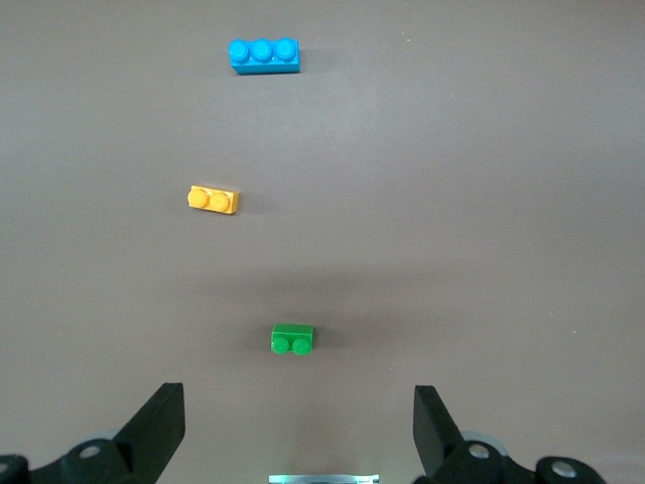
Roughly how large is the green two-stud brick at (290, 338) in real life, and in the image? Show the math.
Physical size ≈ 6.3 cm
Endpoints: (271, 337), (312, 341)
Size in the image = √((312 - 271)² + (341 - 337)²) = 41 px
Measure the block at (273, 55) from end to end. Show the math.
Physical size ≈ 9.3 cm
Endpoints: (230, 57), (298, 54)
Size in the image = √((298 - 230)² + (57 - 54)²) = 68 px
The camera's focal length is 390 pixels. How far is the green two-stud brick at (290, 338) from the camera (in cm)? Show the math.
Distance from the camera = focal length · physical size / size in the image = 390 · 6.3 / 41 = 59.9 cm
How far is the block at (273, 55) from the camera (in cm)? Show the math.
Distance from the camera = focal length · physical size / size in the image = 390 · 9.3 / 68 = 53.3 cm
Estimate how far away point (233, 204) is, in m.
0.578
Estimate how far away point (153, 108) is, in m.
0.582
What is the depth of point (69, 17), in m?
0.560
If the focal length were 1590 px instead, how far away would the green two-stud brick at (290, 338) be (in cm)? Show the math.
Distance from the camera = focal length · physical size / size in the image = 1590 · 6.3 / 41 = 244.3 cm
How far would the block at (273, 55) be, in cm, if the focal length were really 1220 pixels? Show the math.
Distance from the camera = focal length · physical size / size in the image = 1220 · 9.3 / 68 = 166.9 cm
